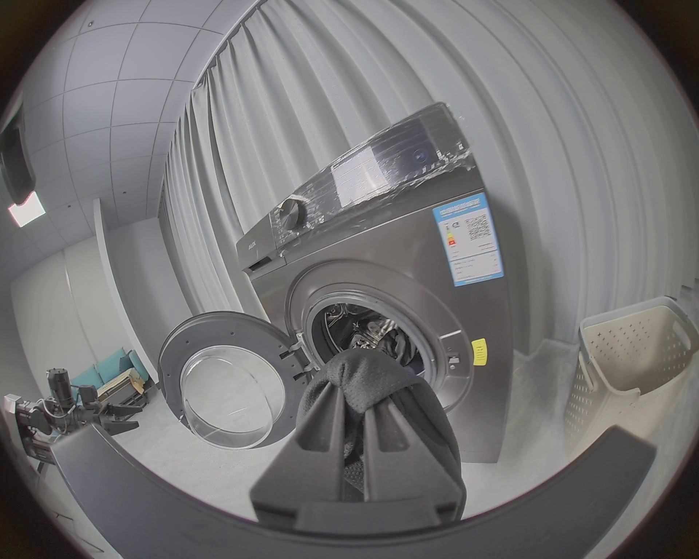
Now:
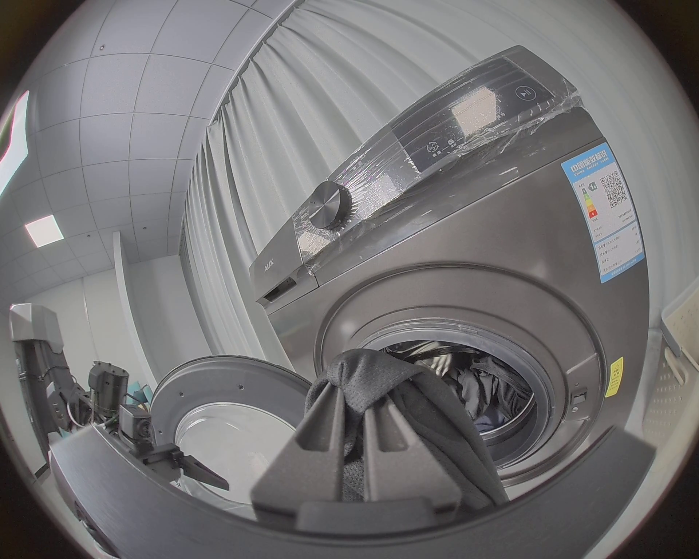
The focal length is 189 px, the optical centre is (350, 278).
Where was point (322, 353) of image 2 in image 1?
[289, 309]
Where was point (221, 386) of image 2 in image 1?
[217, 334]
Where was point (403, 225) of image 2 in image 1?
[335, 234]
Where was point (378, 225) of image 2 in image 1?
[321, 232]
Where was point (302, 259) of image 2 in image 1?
[276, 245]
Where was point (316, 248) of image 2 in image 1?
[284, 240]
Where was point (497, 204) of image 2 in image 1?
[387, 230]
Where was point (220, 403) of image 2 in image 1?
[216, 346]
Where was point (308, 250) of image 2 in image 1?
[279, 240]
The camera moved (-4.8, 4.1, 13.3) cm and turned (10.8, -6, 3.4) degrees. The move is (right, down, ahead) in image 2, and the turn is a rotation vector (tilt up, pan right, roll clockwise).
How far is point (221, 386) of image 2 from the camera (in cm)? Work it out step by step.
Match in image 1: (217, 334)
Lens distortion: too large to triangulate
Depth ≈ 27.1 cm
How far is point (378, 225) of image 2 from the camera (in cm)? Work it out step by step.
Match in image 1: (321, 232)
Lens distortion: small
With the camera's turn undone = (321, 232) rotated by (-10.8, 6, -3.4) degrees = (340, 270)
Parallax in y = 270 − 225 = 45 px
Pixels from centre = 270 − 278 = -8 px
Depth = (focal length × move down − pixels from centre × move ahead) / parallax = (189 × 4.1 − (-8) × 13.3) / 45 = (774.9 − (-106.4)) / 45 = 881.3 / 45 = 19.6 cm
